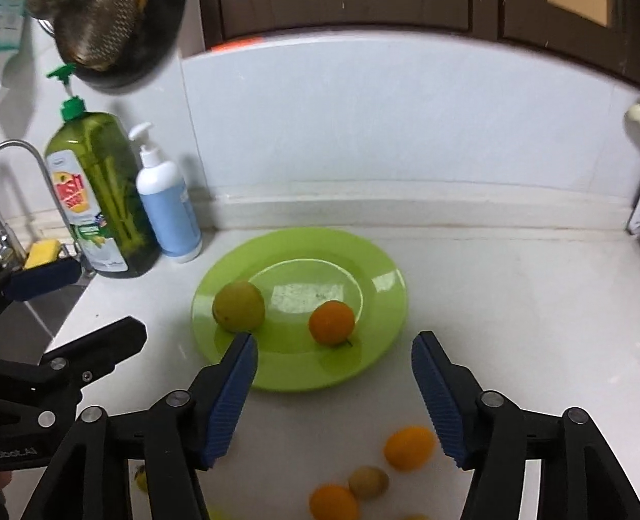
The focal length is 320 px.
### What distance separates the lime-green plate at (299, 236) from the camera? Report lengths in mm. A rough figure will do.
389 mm

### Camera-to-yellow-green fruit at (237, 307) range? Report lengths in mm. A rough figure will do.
273 mm

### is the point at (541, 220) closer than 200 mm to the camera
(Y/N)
N

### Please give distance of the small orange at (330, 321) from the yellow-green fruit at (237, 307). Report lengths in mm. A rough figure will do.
84 mm

